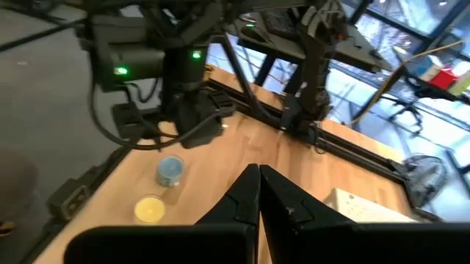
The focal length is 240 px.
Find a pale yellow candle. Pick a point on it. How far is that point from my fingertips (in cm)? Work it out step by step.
Where the fingertips would meet: pixel (262, 172), depth ≈ 10.9 cm
Pale yellow candle: pixel (149, 209), depth ≈ 38.9 cm
Ahead = object depth - fingertip depth = 38.9 - 10.9 = 28.0 cm
Right of the fingertips ≈ -15.9 cm
Down from the fingertips ≈ 10.8 cm
Distance = √(ahead² + right² + down²) = √(28.0² + (-15.9)² + 10.8²) = 34.0 cm
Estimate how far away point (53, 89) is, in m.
1.595
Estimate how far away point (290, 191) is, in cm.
7.7
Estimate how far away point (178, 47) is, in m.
0.262
